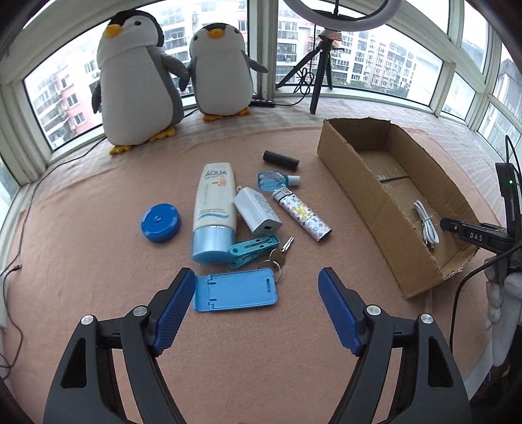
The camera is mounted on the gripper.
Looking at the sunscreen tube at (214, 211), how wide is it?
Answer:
4.3 centimetres
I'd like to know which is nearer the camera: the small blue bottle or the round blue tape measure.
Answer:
the round blue tape measure
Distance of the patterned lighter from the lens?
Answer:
23.4 centimetres
